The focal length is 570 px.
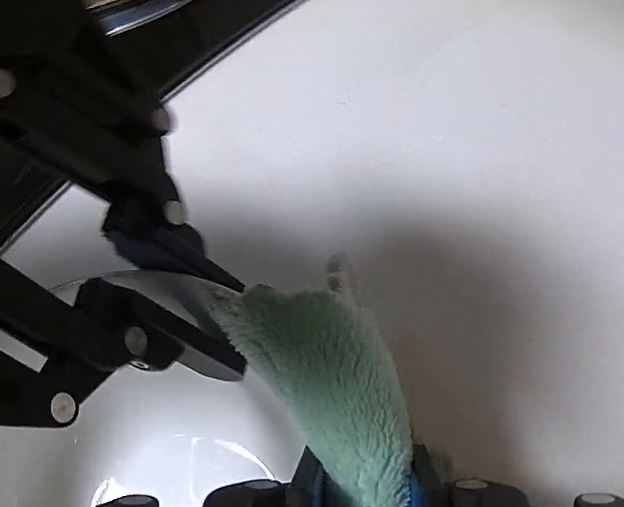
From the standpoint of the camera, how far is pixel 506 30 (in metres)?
0.323

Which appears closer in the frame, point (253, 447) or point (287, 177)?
point (253, 447)

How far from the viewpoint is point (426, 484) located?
0.097 m

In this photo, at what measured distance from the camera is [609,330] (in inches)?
9.04

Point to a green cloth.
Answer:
[349, 391]

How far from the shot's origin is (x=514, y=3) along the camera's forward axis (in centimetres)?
33.4

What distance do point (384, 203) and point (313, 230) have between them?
0.119 feet

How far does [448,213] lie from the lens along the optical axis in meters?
0.268

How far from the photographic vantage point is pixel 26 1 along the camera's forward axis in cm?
14.2

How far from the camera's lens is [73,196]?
309 millimetres

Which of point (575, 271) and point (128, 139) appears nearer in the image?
point (128, 139)

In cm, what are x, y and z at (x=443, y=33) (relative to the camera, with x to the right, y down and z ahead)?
(7.5, -13.3, 32.7)

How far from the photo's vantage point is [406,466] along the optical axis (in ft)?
0.356

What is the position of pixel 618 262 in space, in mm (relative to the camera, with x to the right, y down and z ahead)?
(140, 2, 243)

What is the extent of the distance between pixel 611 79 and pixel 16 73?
0.299m

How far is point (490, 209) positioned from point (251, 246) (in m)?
0.113

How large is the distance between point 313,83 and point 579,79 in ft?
0.491

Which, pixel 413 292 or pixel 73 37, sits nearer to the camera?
pixel 73 37
